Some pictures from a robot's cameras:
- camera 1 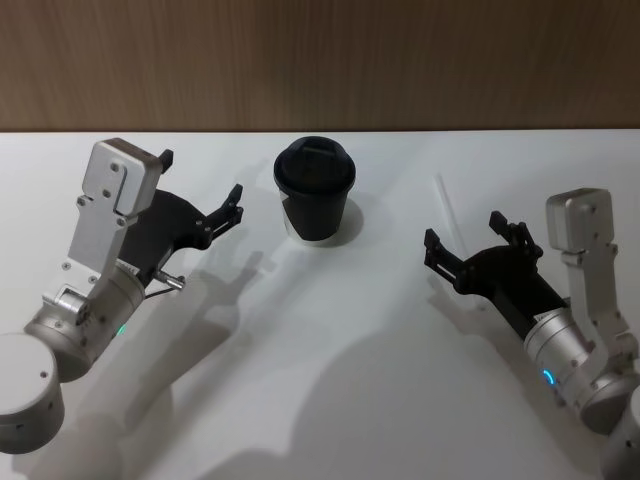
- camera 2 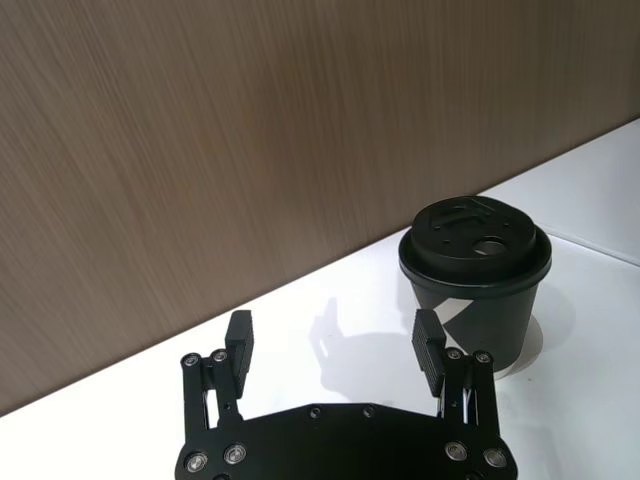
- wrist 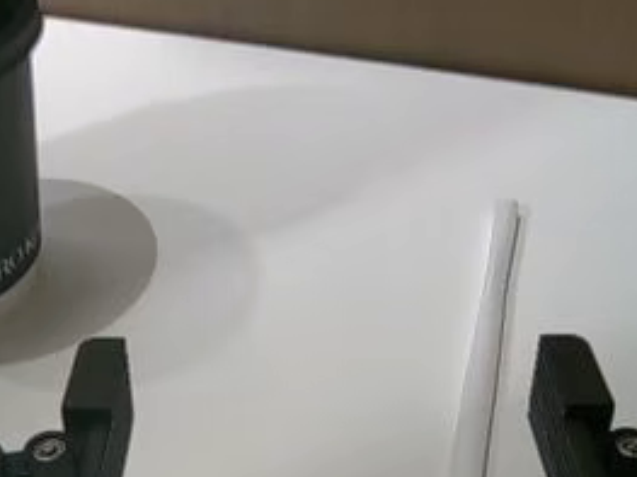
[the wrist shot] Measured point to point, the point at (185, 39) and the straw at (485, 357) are 22.3 cm apart.
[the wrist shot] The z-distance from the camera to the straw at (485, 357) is 29.3 cm.
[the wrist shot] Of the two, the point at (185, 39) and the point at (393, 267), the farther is the point at (185, 39).
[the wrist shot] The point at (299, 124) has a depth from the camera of 38.2 cm.
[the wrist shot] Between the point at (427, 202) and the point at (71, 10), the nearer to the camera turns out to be the point at (427, 202).
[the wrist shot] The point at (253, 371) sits 28.3 cm from the camera.
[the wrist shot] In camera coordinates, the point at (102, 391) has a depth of 16.4 cm.
